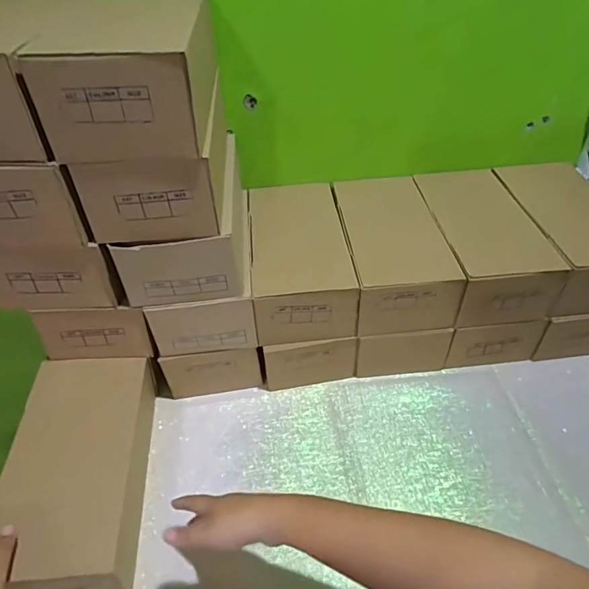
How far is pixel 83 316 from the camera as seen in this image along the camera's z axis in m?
0.580

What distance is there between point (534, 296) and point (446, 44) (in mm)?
380

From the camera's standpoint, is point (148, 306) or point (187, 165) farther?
point (148, 306)

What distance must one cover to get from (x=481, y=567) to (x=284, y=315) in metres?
0.366

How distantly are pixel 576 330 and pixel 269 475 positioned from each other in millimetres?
499

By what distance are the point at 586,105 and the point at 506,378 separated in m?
0.462

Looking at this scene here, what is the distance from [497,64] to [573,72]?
12.9cm

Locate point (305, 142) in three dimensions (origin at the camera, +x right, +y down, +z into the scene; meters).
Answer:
(0.018, -0.250, 0.740)

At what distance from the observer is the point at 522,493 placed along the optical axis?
58.6 cm

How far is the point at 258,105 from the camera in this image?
68.9 cm

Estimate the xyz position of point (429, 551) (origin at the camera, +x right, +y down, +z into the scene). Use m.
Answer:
(0.101, 0.192, 0.338)

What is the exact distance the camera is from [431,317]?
645 millimetres

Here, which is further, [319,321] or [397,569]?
[319,321]

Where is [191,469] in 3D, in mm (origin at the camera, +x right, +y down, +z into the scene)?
(-142, 240, 619)

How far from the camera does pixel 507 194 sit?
0.725 meters

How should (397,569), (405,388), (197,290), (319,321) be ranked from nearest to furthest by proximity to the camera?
(397,569) → (197,290) → (319,321) → (405,388)

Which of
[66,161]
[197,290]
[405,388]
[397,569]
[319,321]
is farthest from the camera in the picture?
[405,388]

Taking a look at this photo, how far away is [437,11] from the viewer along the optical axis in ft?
2.036

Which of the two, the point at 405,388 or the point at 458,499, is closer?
the point at 458,499

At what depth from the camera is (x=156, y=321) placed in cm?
59.5

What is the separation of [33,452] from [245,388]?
29.1 centimetres

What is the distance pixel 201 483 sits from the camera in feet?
1.985

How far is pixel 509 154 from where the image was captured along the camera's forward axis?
0.768m
